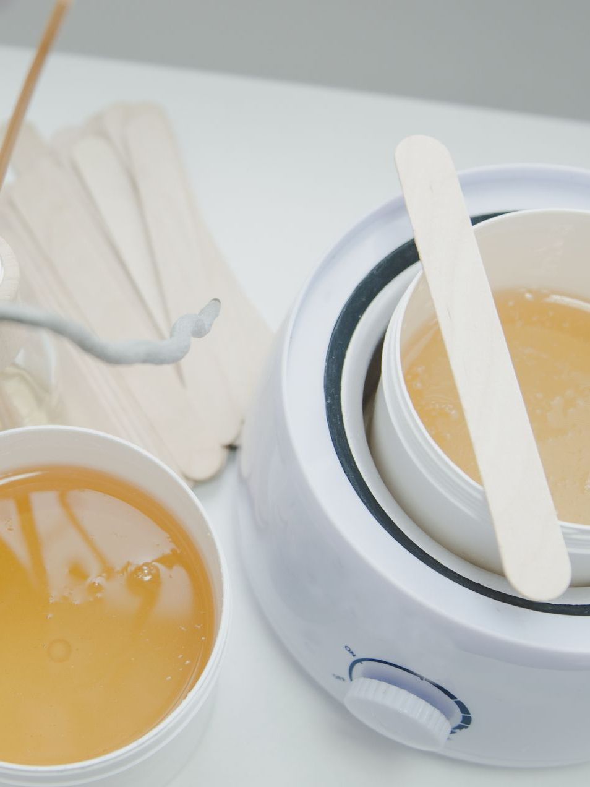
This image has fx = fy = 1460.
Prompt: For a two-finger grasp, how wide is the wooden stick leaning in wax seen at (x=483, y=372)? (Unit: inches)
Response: approximately 0.7 in

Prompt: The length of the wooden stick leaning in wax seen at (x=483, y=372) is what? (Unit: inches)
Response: approximately 5.4 in

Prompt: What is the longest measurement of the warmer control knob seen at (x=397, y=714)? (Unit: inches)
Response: approximately 1.3 in

